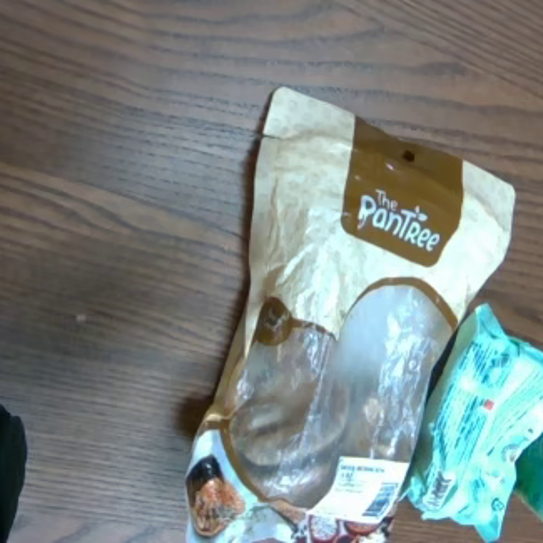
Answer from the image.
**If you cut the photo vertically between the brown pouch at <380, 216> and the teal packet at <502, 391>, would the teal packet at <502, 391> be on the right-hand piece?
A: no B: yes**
B

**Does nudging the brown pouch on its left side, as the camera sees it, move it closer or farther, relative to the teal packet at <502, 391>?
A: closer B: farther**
A

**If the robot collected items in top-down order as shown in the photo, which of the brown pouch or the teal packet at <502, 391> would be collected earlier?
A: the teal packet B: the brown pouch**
B

